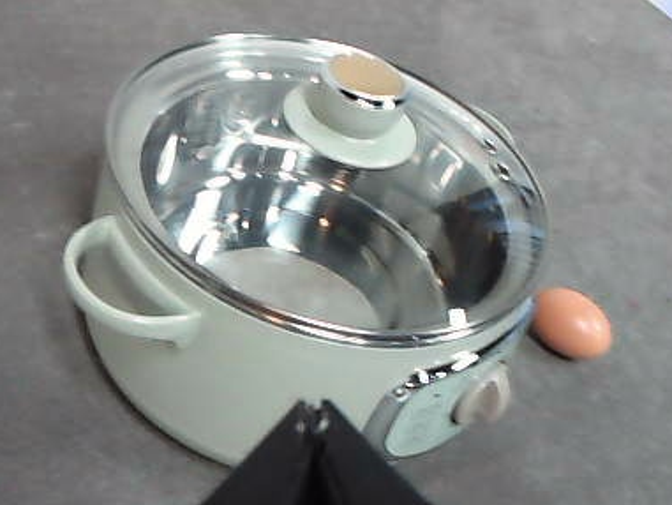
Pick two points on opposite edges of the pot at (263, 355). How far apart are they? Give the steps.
Actual span ≈ 21.9 cm
Opposite edges: (96, 205), (530, 318)
Span in pixels = √((530 - 96)² + (318 - 205)²) = 448 px
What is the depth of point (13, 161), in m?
0.552
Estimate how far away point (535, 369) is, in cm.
54.6
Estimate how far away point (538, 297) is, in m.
0.560
